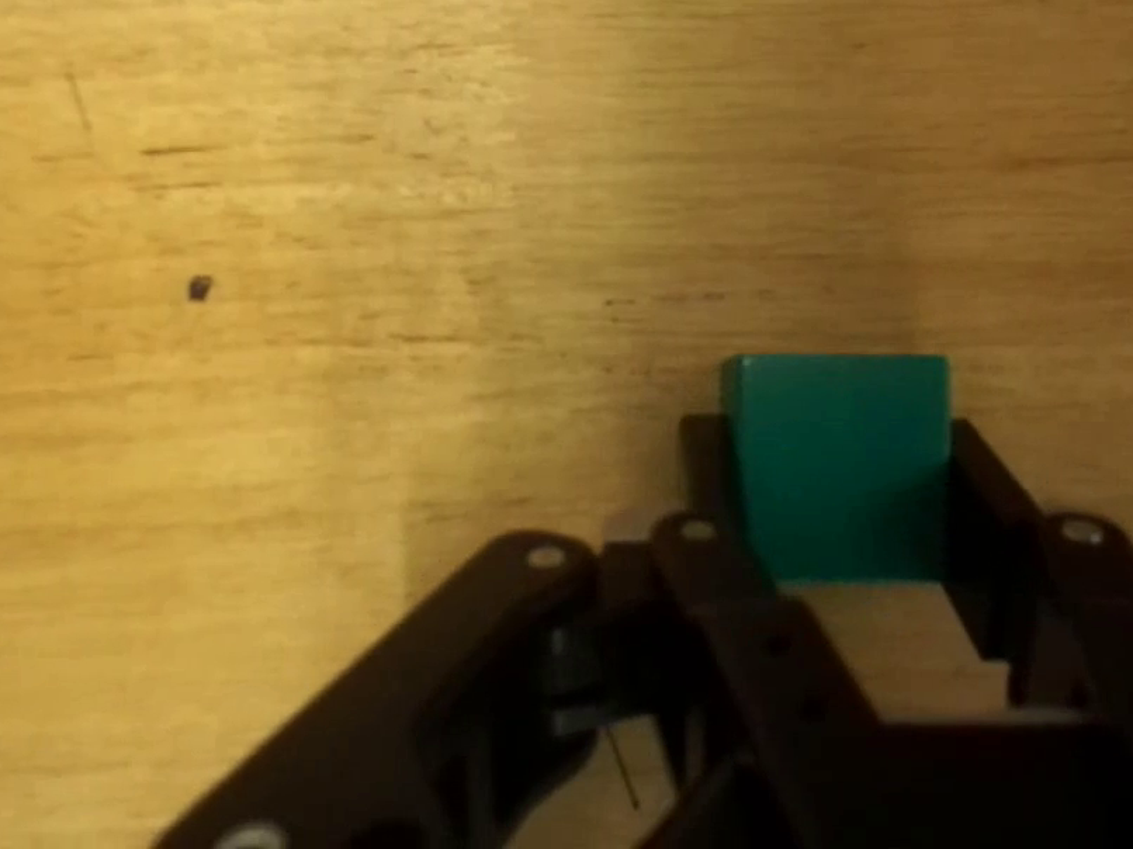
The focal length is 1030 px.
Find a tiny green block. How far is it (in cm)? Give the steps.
Position in the image: (838, 418)
Endpoints: (836, 356), (836, 581)
Span in pixels = 581 - 356 = 225 px
True span: about 3.3 cm
Depth = focal length * true span / span in pixels = 1030 * 3.3 / 225 = 15.1 cm
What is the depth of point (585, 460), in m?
0.175
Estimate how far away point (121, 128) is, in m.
0.176
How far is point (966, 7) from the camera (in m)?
0.179
